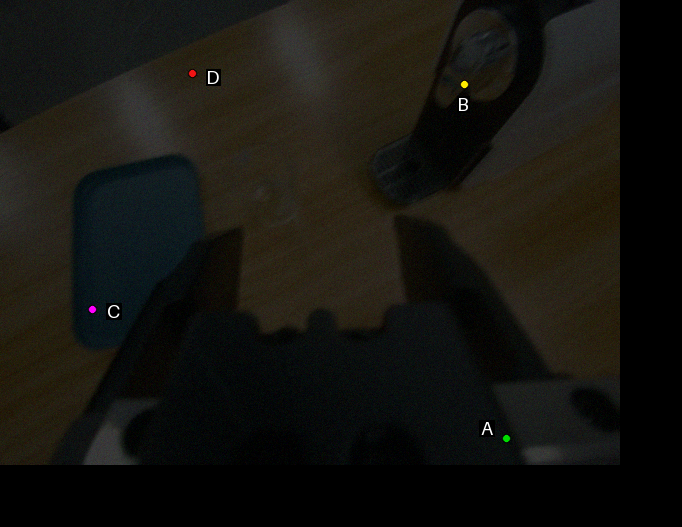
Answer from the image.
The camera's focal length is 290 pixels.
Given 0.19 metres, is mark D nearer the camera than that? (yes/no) No
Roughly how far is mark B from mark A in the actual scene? 0.253 metres
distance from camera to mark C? 0.360 metres
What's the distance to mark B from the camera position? 0.220 metres
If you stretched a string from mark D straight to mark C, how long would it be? 0.371 metres
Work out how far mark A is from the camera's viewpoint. 0.040 metres
